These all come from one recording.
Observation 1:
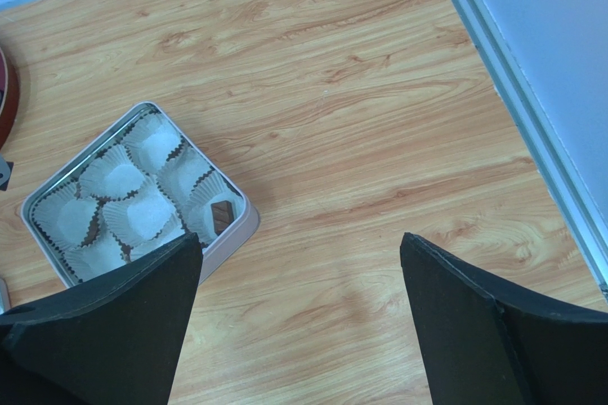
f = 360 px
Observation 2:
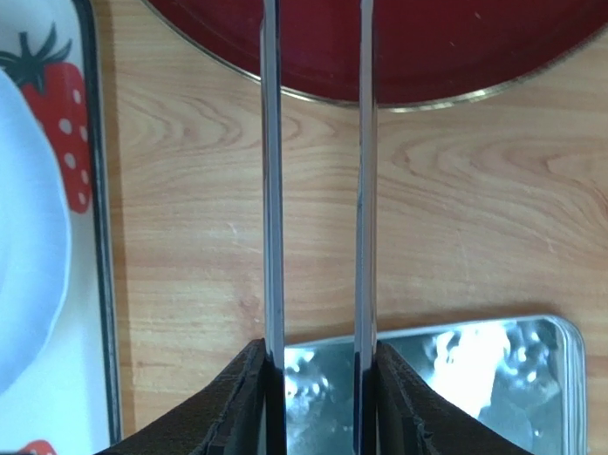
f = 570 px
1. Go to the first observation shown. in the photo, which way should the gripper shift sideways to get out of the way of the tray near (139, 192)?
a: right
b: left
a
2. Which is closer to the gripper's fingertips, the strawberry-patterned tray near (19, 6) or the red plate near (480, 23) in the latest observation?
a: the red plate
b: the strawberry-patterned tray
a
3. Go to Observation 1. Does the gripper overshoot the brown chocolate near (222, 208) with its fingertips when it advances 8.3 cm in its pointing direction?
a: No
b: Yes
a
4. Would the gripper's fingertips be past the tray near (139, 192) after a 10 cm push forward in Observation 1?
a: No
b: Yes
a
